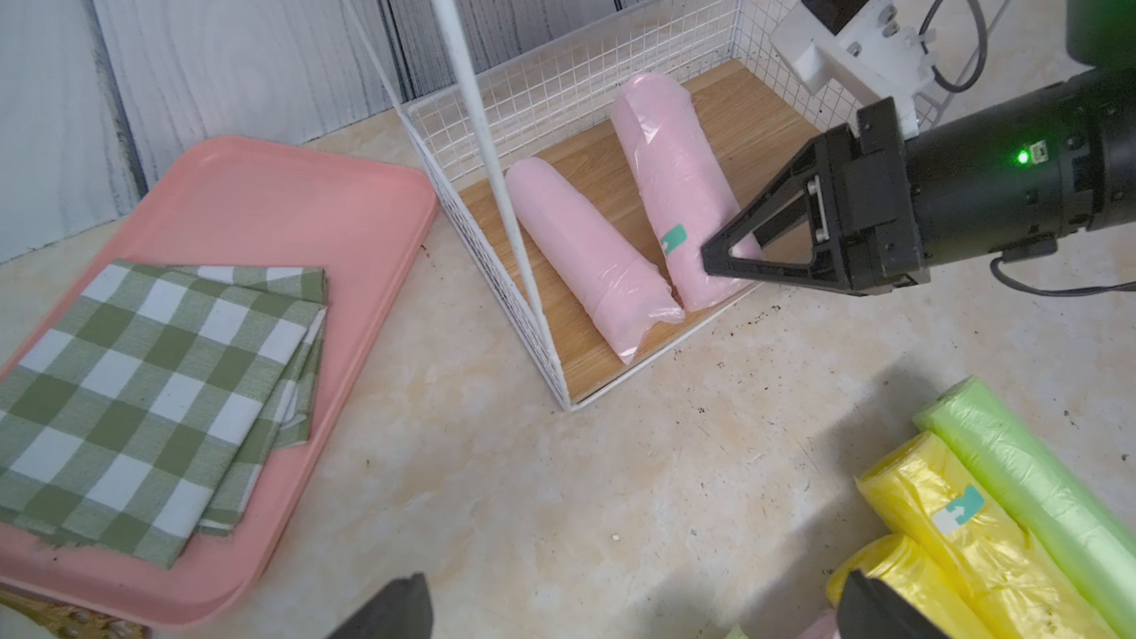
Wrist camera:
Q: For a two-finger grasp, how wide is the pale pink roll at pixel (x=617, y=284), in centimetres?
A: 4.4
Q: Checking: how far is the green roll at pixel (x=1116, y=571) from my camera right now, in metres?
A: 0.213
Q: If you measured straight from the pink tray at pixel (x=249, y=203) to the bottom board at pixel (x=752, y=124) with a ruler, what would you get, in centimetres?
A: 40.3
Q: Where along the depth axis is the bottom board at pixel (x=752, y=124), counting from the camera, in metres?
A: 0.380
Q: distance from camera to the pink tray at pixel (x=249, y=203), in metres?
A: 0.348
